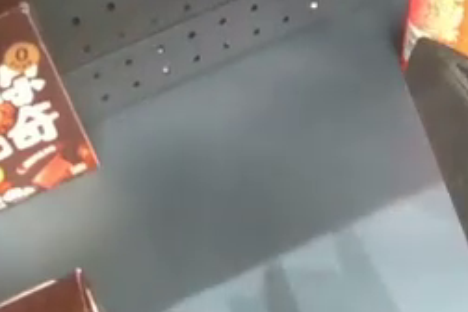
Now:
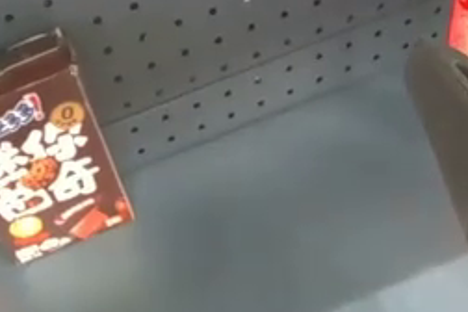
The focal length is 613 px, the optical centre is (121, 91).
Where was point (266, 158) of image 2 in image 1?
[233, 100]
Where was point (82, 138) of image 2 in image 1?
[39, 81]
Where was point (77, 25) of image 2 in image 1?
out of view
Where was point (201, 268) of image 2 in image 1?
[168, 211]
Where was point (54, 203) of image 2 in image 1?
[15, 151]
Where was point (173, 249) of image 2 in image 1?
[139, 194]
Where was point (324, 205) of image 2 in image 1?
[291, 143]
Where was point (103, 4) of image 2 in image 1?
out of view
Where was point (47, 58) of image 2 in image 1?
out of view
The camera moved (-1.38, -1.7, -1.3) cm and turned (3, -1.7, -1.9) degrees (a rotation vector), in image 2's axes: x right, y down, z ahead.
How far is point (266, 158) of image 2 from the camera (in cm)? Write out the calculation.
Match in image 1: (233, 100)
Lens distortion: small
Corrected for the turn = (233, 100) rotated by (-3, 1.7, 1.9) degrees = (251, 136)
Disparity in y = 136 - 158 = -22 px
Pixels from centre = 136 - 91 = 45 px
Depth = (focal length * move down - pixels from centre * move ahead) / disparity = (613 * (-1.7) - 45 * (-1.3)) / (-22) = (-1042.1 - (-58.5)) / (-22) = -983.6 / (-22) = 44.7 cm
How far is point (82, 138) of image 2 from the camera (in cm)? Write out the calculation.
Match in image 1: (39, 81)
Lens distortion: small
Corrected for the turn = (39, 81) rotated by (-3, 1.7, 1.9) degrees = (57, 111)
Disparity in y = 111 - 138 = -27 px
Pixels from centre = 111 - 91 = 20 px
Depth = (focal length * move down - pixels from centre * move ahead) / disparity = (613 * (-1.7) - 20 * (-1.3)) / (-27) = (-1042.1 - (-26)) / (-27) = -1016.1 / (-27) = 37.6 cm
